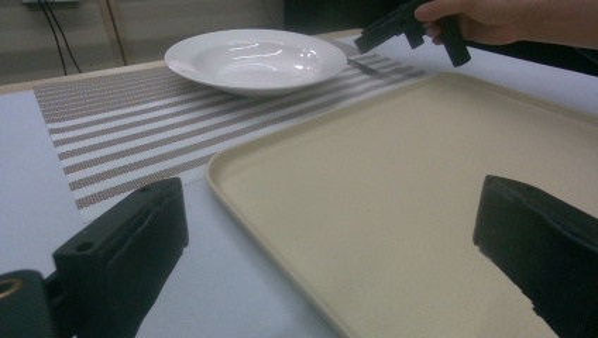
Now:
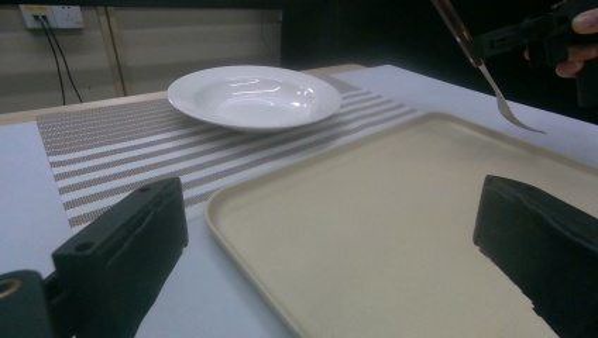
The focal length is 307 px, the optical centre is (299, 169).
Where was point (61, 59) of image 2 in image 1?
[59, 35]
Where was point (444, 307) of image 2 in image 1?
[455, 263]
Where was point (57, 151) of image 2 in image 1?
[55, 118]
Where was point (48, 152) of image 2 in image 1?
[47, 120]
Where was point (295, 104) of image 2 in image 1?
[298, 67]
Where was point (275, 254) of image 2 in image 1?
[279, 213]
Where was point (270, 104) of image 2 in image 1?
[272, 69]
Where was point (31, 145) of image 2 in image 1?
[30, 113]
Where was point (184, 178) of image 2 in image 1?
[185, 141]
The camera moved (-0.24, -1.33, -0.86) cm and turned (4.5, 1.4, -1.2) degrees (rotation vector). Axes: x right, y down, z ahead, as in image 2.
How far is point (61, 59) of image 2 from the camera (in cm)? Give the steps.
Match in image 1: (59, 35)
Lens distortion: small
With the camera's turn undone = (59, 35) rotated by (-4.5, -1.4, 1.2) degrees = (57, 56)
Disparity in x = 57 - 61 = -4 px, too small to triangulate
Depth by eye ≈ 117.9 cm
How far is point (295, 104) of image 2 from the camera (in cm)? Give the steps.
Match in image 1: (298, 67)
Lens distortion: small
With the camera's turn undone = (298, 67) rotated by (-4.5, -1.4, 1.2) degrees = (292, 93)
Disparity in y = 93 - 104 = -11 px
Pixels from centre = 93 - 169 = -76 px
Depth = (focal length · move down - pixels from centre · move ahead) / disparity = (307 · (-1.33) - (-76) · (-0.86)) / (-11) = (-408.31 - 65.36) / (-11) = -473.67 / (-11) = 43.1 cm
